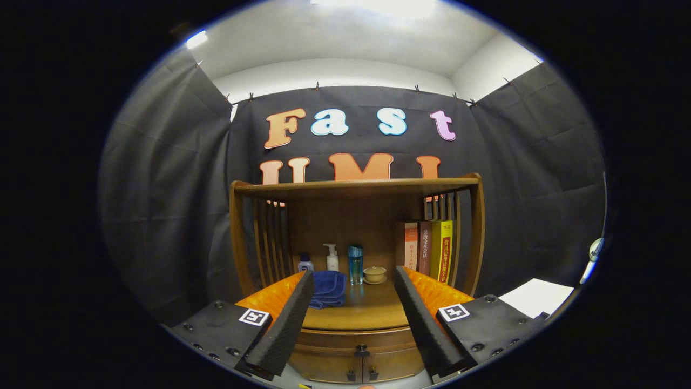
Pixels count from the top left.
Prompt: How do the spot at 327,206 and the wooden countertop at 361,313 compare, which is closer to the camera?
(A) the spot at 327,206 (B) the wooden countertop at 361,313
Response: (B)

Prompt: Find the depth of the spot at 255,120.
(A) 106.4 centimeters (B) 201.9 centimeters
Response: (A)

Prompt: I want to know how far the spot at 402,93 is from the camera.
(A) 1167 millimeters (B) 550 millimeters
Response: (A)

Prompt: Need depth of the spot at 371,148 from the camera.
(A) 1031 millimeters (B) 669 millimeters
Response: (A)

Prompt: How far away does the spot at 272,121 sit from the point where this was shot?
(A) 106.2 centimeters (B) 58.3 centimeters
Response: (A)

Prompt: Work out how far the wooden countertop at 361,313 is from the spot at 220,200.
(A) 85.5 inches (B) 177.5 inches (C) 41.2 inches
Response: (C)

